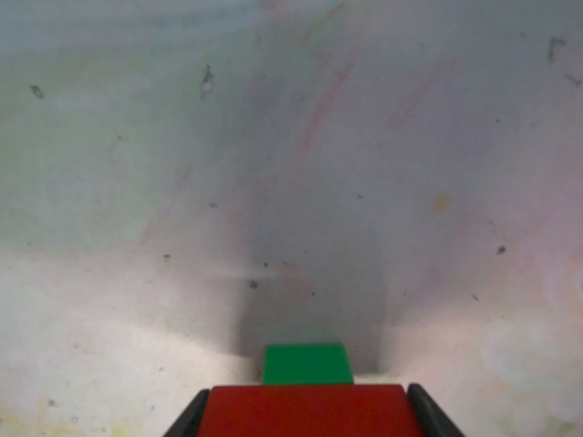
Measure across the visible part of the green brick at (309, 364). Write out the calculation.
Real size ≈ 3.2 cm
Edges: (263, 366), (348, 363)
Apparent size = √((348 - 263)² + (366 - 363)²) = 85 px
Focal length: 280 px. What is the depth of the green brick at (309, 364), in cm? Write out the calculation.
Distance from the camera = focal length · real size / apparent size = 280 · 3.2 / 85 = 10.5 cm
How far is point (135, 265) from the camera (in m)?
0.10
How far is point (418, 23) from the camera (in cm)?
8.1
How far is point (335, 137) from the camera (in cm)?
8.9
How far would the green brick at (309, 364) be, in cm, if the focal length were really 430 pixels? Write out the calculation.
Distance from the camera = focal length · real size / apparent size = 430 · 3.2 / 85 = 16.2 cm
